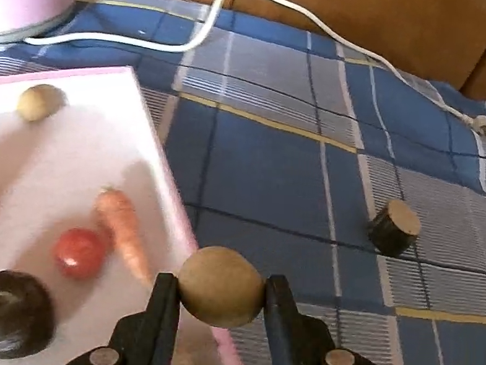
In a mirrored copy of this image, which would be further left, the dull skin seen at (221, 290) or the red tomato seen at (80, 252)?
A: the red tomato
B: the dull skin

B: the dull skin

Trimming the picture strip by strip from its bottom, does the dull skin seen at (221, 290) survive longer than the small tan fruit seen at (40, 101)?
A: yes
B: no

B: no

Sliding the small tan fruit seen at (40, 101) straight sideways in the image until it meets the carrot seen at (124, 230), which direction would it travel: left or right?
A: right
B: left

A: right

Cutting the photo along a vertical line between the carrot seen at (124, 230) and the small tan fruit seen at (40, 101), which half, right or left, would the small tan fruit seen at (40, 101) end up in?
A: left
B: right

A: left

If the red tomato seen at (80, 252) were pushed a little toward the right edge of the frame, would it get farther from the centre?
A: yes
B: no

B: no

